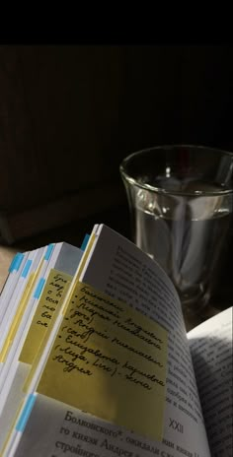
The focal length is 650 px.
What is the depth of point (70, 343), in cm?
37.2
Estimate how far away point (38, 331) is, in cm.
39.4
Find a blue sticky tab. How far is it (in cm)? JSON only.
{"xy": [26, 413], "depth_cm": 33.6}
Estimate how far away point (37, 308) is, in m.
0.404
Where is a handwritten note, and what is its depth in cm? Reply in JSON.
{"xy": [109, 363], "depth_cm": 38.4}
